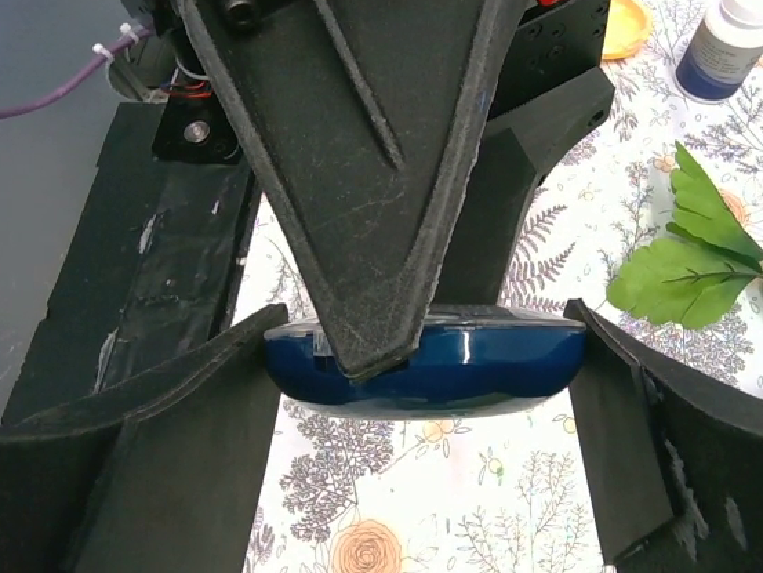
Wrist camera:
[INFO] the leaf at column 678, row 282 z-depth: 355 mm
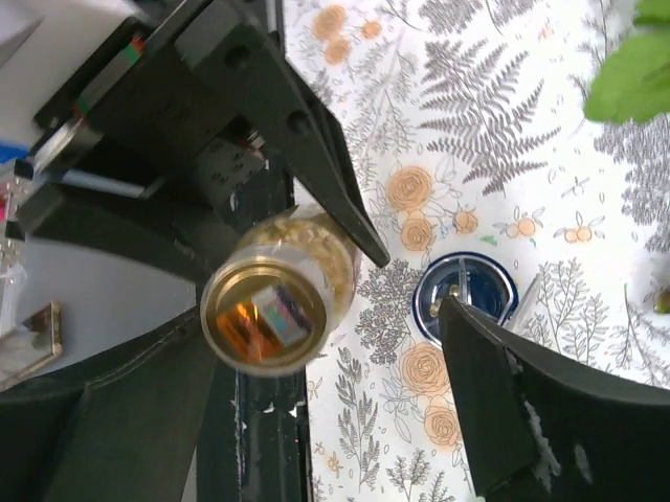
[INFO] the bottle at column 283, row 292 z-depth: 122 mm
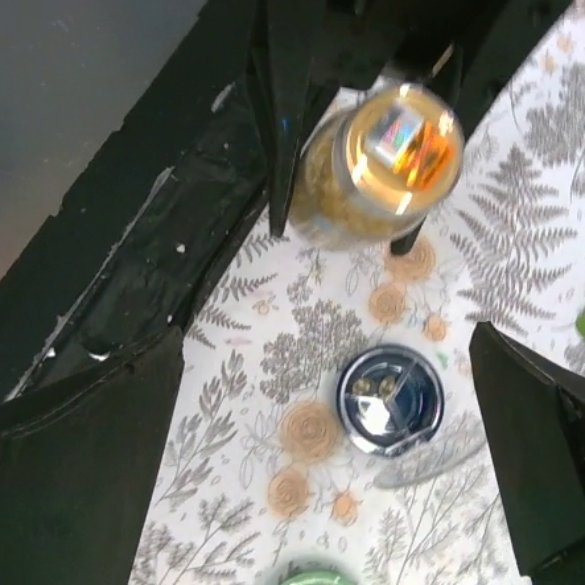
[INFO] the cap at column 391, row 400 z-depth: 356 mm
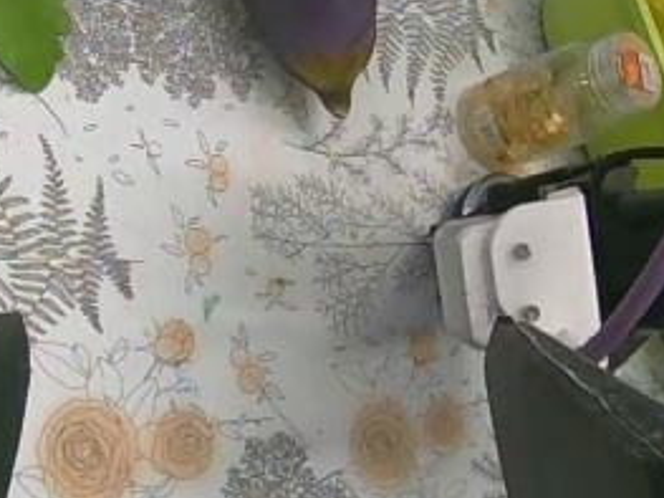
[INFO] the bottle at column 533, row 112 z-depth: 501 mm
